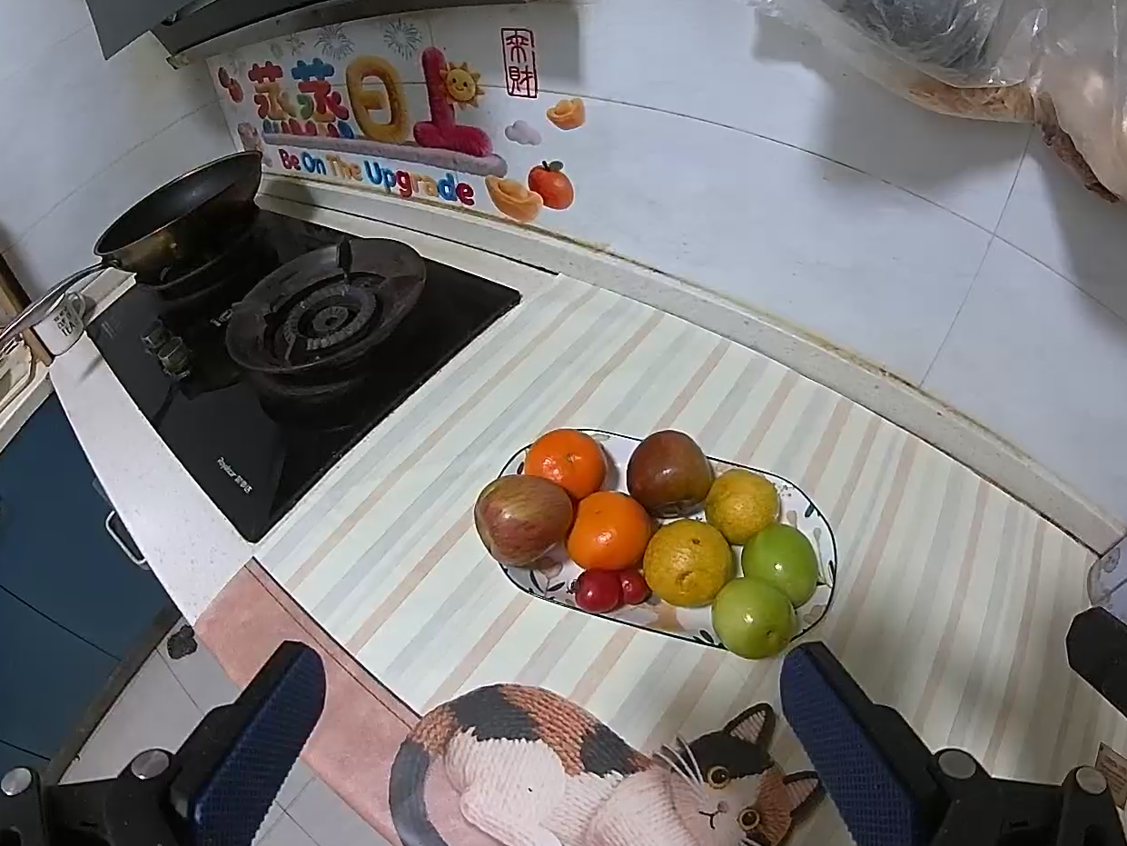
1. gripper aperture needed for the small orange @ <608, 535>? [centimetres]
around 5.6cm
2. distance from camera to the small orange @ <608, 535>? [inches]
around 14.9in
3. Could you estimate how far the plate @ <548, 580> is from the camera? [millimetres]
around 410mm
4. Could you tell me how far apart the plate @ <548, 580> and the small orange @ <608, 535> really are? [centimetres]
around 6.4cm
